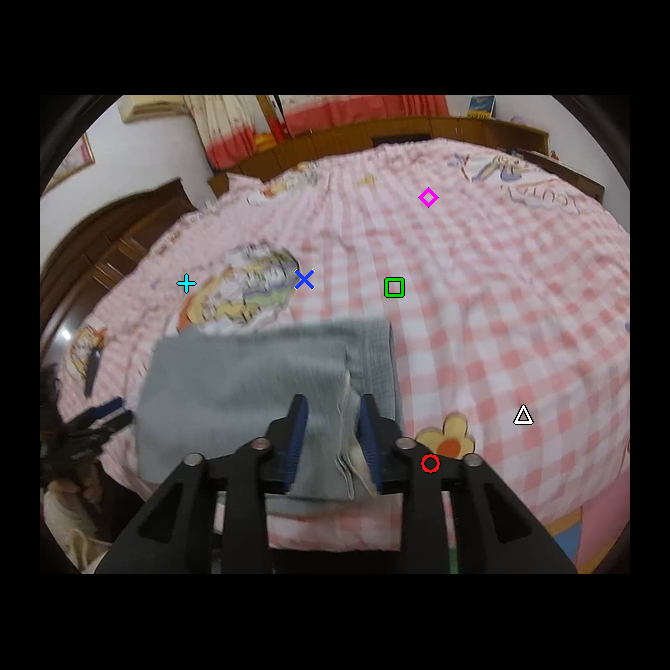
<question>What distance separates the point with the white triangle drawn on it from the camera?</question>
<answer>119 mm</answer>
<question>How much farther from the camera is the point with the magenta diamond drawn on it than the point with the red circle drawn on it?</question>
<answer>267 mm</answer>
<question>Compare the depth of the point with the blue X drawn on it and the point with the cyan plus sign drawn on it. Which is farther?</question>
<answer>the point with the cyan plus sign drawn on it</answer>
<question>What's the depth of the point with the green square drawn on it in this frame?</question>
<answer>230 mm</answer>
